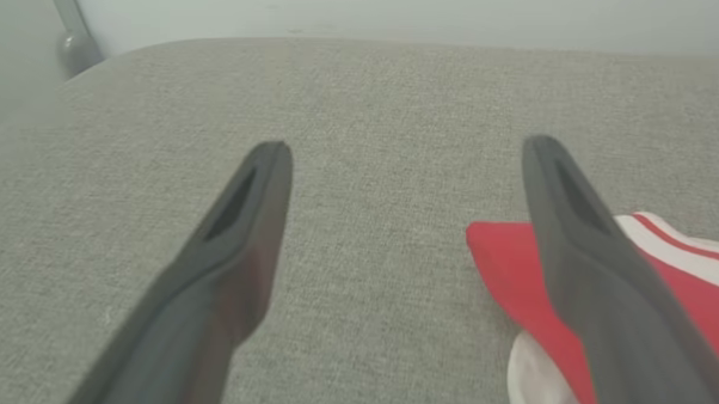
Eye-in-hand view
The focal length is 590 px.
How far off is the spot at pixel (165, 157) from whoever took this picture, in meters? 0.32 m
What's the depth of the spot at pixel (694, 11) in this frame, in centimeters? 49 cm
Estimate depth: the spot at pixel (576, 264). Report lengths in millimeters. 77 mm
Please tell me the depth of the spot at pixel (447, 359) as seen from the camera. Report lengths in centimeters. 20 cm
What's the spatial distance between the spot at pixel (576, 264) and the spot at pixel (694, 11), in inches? 21 in
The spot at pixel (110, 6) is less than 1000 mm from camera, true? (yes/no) yes
